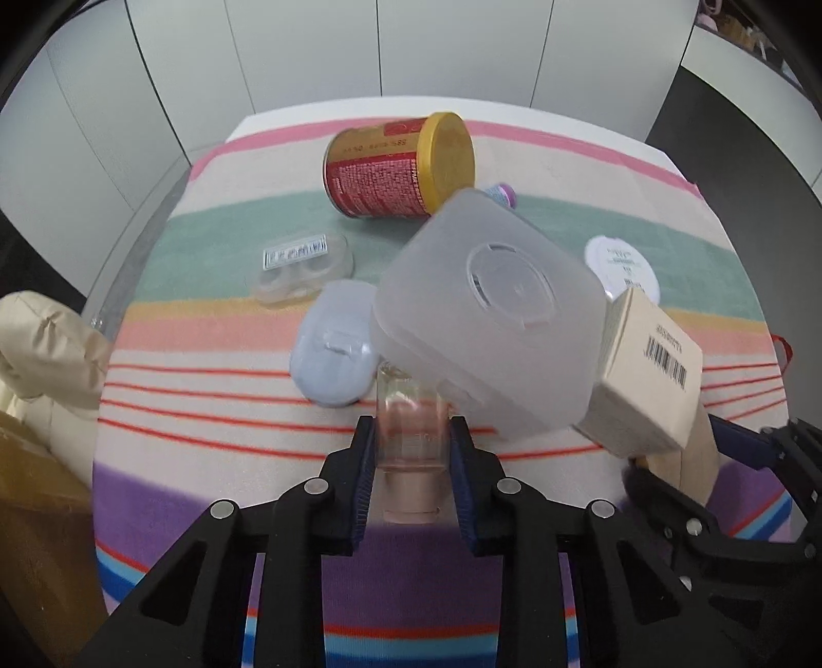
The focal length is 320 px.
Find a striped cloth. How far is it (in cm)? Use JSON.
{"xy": [216, 411], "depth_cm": 12.9}
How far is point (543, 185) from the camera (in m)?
0.194
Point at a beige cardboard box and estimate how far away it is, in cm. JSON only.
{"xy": [648, 375], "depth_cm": 9.1}
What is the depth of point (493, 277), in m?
0.103
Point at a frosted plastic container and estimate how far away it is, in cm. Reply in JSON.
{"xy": [488, 319], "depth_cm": 9.7}
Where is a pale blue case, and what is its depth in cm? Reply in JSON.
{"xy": [337, 350], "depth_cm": 13.1}
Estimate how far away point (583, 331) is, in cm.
10.5
